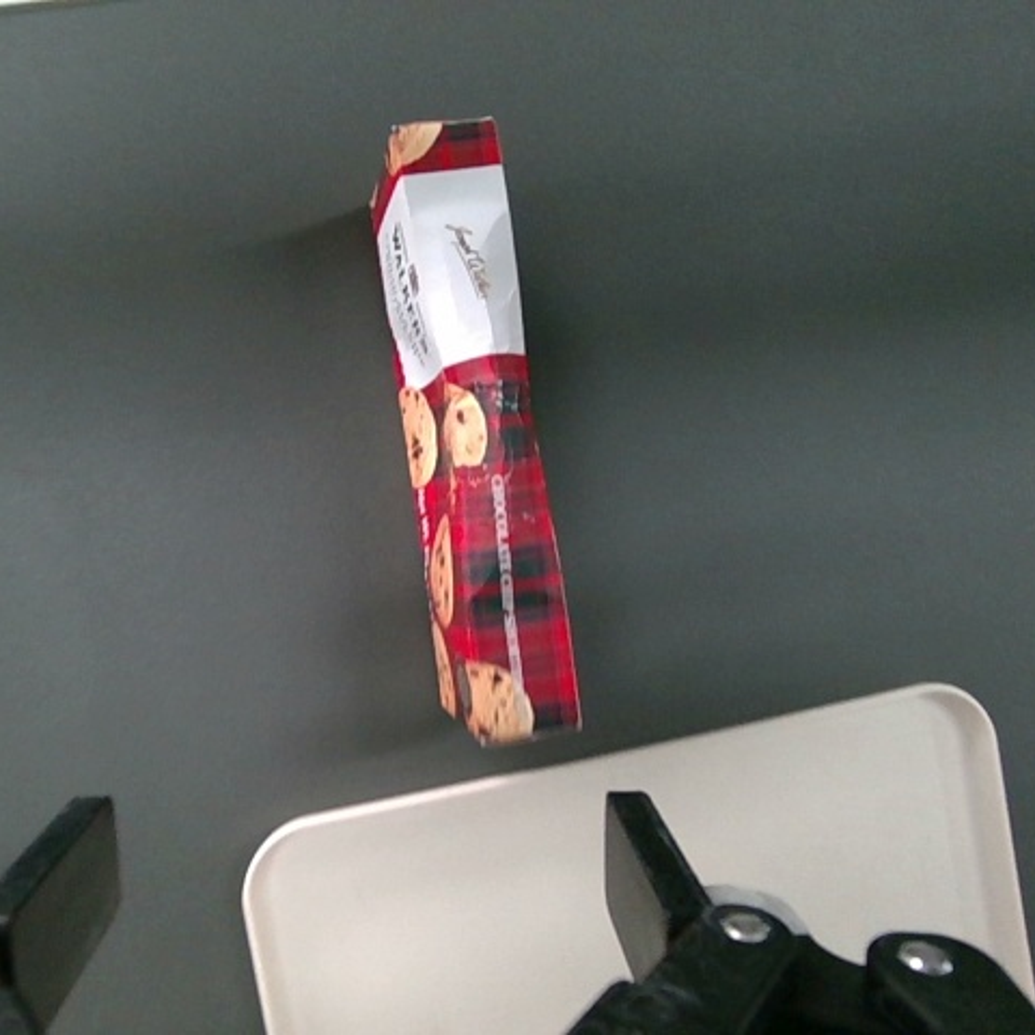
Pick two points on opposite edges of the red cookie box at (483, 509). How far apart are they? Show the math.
Actual size ~ 23.8 cm
Edges: (428, 122), (516, 741)
Size in pixels = sqrt((516 - 428)**2 + (741 - 122)**2) = 625 px
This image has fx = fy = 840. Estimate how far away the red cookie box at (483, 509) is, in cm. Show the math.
Distance from the camera = focal length * actual size / size in pixels = 840 * 23.8 / 625 = 32.0 cm
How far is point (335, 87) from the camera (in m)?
0.397
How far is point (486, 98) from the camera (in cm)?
40.5
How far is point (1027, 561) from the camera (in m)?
0.438
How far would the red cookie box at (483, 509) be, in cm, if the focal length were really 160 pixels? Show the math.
Distance from the camera = focal length * actual size / size in pixels = 160 * 23.8 / 625 = 6.1 cm
